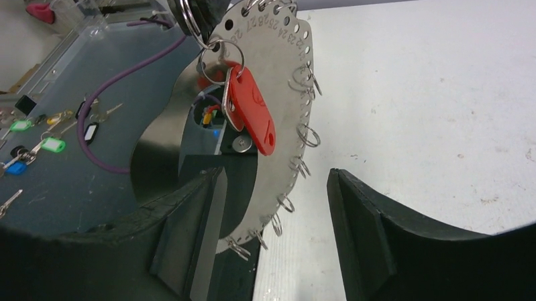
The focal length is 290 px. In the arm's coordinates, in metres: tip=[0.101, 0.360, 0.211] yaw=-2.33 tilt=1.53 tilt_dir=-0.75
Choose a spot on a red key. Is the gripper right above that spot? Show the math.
Red key: pixel (241, 86)
Where the gripper would land: (312, 272)
Offset right in the picture ≈ -0.005 m
Offset up in the picture ≈ 0.013 m
Picture right, in the arm's axes = (cos(yaw), sin(yaw)) = (cos(-2.33), sin(-2.33)) = (-0.688, -0.725)
Picture up, in the arm's axes = (-sin(yaw), cos(yaw)) = (0.725, -0.688)
Move = offset right × picture right + offset up × picture up = -0.005 × (-0.688, -0.725) + 0.013 × (0.725, -0.688) = (0.013, -0.005) m
Goal = tip + move = (0.101, 0.360) + (0.013, -0.005) = (0.114, 0.355) m
Distance to move = √(0.013² + (-0.005)²) = 0.014 m
Lined up (within 0.02 m)? 0.014 < 0.02, so yes
